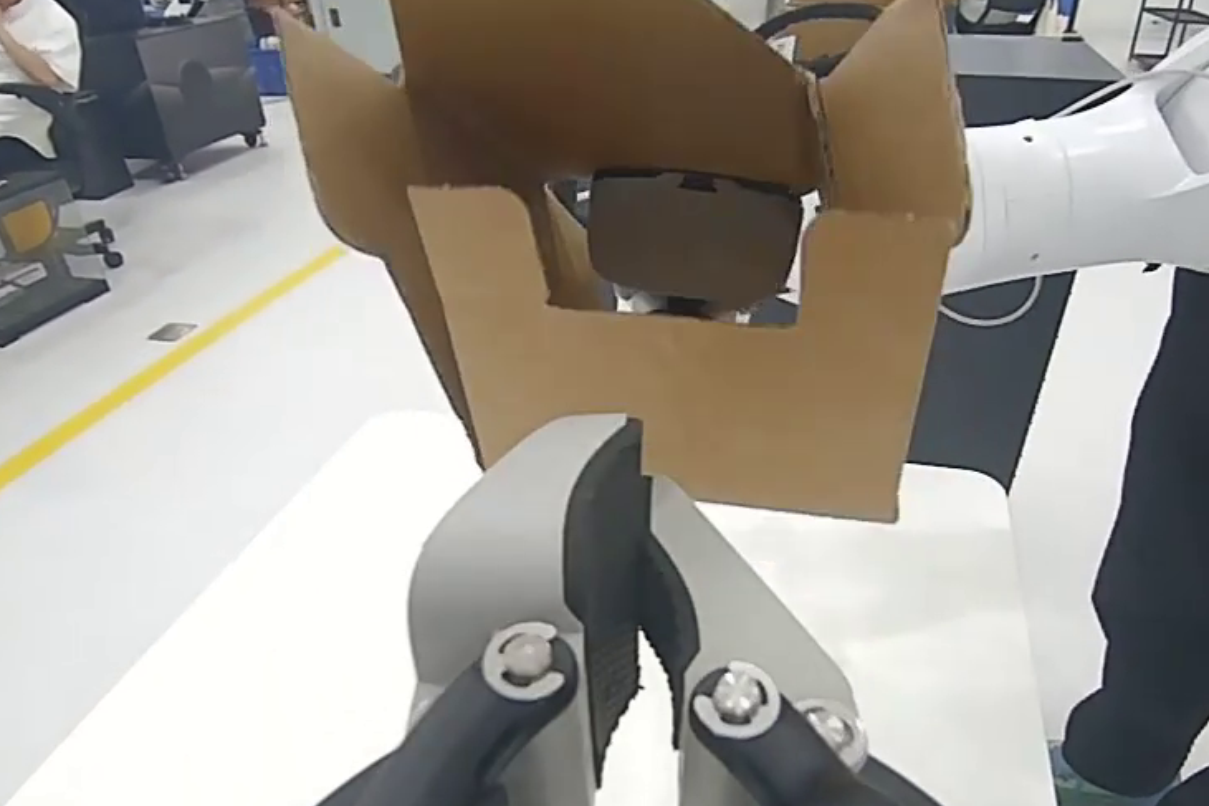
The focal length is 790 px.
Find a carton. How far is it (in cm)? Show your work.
Pixel: (549, 47)
Endpoints: (300, 129), (954, 238)
Apparent size = sqrt((954 - 300)^2 + (238 - 129)^2) = 663 px
Real size ≈ 10.8 cm
Distance from the camera = focal length * real size / apparent size = 790 * 10.8 / 663 = 12.9 cm
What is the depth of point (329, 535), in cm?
64.7
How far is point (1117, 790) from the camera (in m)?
1.071
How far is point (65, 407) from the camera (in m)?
2.133
